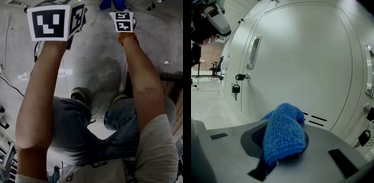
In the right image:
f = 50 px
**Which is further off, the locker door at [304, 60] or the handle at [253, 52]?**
handle

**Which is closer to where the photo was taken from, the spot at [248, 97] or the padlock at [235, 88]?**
padlock at [235, 88]

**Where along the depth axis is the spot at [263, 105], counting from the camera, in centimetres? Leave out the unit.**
12.1

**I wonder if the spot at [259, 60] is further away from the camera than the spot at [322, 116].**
Yes

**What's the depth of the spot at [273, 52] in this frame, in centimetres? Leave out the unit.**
9.8

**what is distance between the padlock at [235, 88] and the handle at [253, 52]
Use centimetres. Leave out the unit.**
11.3

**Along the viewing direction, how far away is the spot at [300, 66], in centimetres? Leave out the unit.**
8.3

